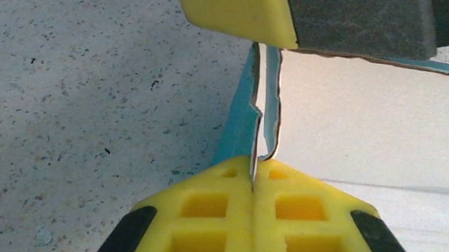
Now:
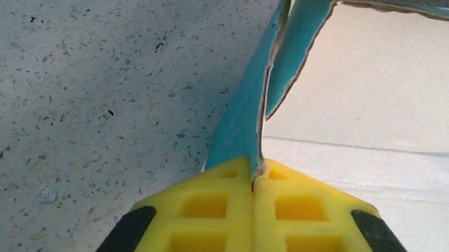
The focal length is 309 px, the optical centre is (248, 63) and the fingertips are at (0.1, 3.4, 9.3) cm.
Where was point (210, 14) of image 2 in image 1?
[204, 51]
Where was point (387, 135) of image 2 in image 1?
[379, 171]
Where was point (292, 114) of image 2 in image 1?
[283, 151]
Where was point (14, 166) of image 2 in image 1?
[11, 208]
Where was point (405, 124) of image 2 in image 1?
[394, 161]
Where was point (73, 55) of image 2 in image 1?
[72, 95]
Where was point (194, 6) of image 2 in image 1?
[189, 44]
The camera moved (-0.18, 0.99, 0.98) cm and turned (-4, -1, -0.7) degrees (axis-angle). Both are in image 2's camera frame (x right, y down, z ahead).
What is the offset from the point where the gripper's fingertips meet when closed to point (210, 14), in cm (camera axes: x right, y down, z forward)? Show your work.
Match in image 1: (204, 51)
Lens distortion: small
Corrected for the turn = (204, 51) rotated by (4, 1, 0.7) degrees = (210, 29)
Disparity in y = 29 - 14 = 15 px
Pixels from centre = 29 - 63 = -34 px
Depth = (focal length × move down - pixels from centre × move ahead) / disparity = (309 × 0.99 - (-34) × 0.98) / 15 = (305.91 - (-33.32)) / 15 = 339.23 / 15 = 22.6 cm
Right of the camera = (x - centre x) × depth / focal length = (210 - 248) × 22.6 / 309 = -2.8 cm
Down from the camera = (y - centre y) × depth / focal length = (14 - 63) × 22.6 / 309 = -3.6 cm
From the fingertips = (right, down, depth) - fingertips = (-2.8, -3.6, 22.6) - (0.1, 3.4, 9.3) = (-2.9, -7.0, 13.3) cm
Is that point where the fingertips would close? no
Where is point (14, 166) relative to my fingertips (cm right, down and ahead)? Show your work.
Match in image 1: (11, 208)
Lens distortion: small
Corrected for the turn = (11, 208) rotated by (4, 1, 0.7) degrees = (25, 178)
Disparity in y = 178 - 166 = 12 px
Pixels from centre = 178 - 63 = 115 px
Depth = (focal length × move down - pixels from centre × move ahead) / disparity = (309 × 0.99 - 115 × 0.98) / 12 = (305.91 - 112.7) / 12 = 193.21 / 12 = 16.1 cm
Right of the camera ≈ -12.4 cm
Down from the camera ≈ 5.4 cm
From the fingertips = (right, down, depth) - fingertips = (-12.4, 5.4, 16.1) - (0.1, 3.4, 9.3) = (-12.5, 2.0, 6.8) cm
Is that point where the fingertips would close? no
